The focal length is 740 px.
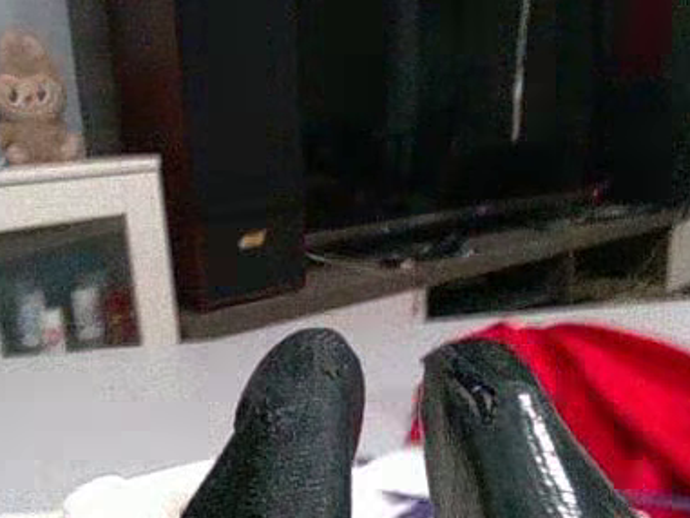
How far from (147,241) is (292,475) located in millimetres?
1154

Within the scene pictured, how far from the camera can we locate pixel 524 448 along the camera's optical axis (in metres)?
0.069

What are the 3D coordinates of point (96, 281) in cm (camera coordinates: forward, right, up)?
(120.6, -40.7, -3.8)

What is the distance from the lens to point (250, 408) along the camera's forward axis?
0.259 feet

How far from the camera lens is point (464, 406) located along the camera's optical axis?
7.9 centimetres

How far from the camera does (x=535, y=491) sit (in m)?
0.064

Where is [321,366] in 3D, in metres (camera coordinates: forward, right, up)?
(0.086, -0.003, -0.013)

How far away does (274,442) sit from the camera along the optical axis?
70mm

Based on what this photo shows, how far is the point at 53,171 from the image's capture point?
108.1 centimetres

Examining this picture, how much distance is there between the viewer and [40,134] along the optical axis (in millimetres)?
1330

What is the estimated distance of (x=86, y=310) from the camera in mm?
1213

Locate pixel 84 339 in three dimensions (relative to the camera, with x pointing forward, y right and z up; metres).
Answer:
(1.213, -0.433, -0.134)

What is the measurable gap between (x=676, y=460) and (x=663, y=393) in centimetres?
11.4

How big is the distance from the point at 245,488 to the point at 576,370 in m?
0.480

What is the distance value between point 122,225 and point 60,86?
0.373 m

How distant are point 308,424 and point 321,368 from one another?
0.013 m

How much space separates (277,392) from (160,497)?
287mm

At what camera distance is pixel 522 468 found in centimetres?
6.7
